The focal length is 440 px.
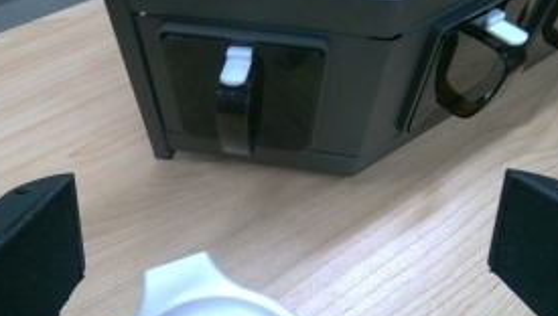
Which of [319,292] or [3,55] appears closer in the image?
[319,292]

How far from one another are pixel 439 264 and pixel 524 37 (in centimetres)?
12.4

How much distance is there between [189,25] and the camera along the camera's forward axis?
189 mm

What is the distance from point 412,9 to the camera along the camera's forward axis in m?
0.176

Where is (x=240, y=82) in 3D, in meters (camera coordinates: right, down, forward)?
(-0.016, -0.032, 0.183)

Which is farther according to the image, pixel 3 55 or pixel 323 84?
pixel 3 55

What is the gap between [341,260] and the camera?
250 mm

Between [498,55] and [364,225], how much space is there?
4.50 inches

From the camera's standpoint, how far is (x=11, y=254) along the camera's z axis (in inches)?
2.54

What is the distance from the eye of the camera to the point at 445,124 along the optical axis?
1.035 ft

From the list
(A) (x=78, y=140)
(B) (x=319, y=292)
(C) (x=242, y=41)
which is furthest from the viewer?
(A) (x=78, y=140)

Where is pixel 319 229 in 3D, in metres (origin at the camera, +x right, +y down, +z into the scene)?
(0.023, 0.042, 0.261)

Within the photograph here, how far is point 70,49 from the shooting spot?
0.349 metres

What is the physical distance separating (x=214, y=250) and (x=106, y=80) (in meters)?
0.169

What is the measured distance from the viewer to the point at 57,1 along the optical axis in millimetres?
1489

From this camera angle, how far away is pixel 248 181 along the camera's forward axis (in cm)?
28.0

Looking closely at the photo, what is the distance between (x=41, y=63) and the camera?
338 millimetres

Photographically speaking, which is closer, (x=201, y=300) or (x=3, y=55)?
(x=201, y=300)

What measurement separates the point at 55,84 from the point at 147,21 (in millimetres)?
176

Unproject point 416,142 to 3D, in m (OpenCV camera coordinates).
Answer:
(0.092, -0.010, 0.305)

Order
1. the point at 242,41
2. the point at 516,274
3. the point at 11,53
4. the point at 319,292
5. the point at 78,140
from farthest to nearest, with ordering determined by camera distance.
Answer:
1. the point at 11,53
2. the point at 78,140
3. the point at 319,292
4. the point at 242,41
5. the point at 516,274

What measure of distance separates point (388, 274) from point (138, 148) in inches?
6.90

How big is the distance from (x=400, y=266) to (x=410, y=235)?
21 mm
